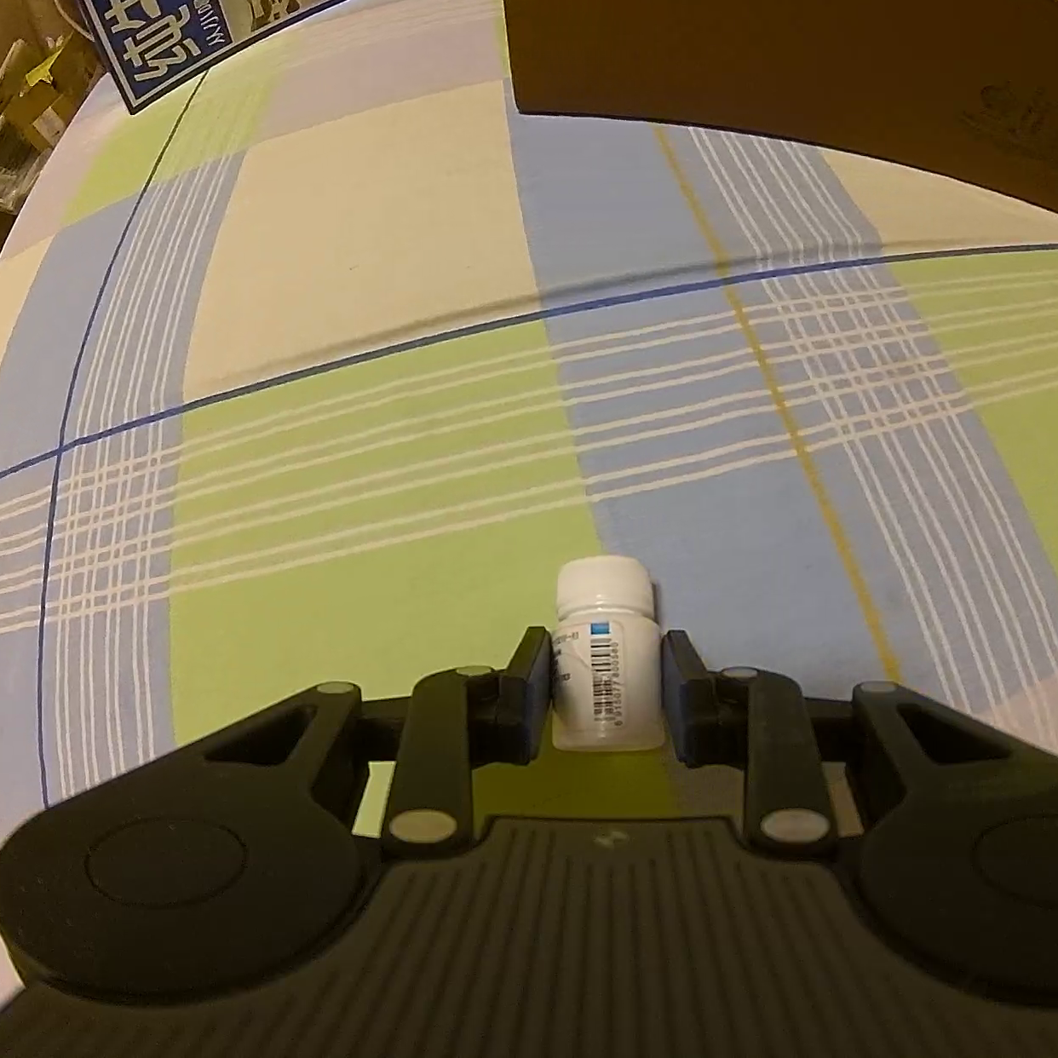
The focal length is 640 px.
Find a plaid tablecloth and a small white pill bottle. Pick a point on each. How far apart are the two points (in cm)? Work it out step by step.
Plaid tablecloth: pixel (422, 427), depth ≈ 20.3 cm
Small white pill bottle: pixel (605, 666), depth ≈ 14.0 cm
Difference across the image ≈ 8.6 cm
Depth difference = 20.3 - 14.0 = 6.3 cm
Straight-line distance = √(difference across the image² + depth difference²) = √(8.6² + 6.3²) = 10.7 cm
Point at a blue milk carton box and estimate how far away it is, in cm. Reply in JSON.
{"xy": [192, 27], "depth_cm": 28.5}
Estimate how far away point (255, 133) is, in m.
0.279
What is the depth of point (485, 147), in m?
0.263
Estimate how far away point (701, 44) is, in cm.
22.8
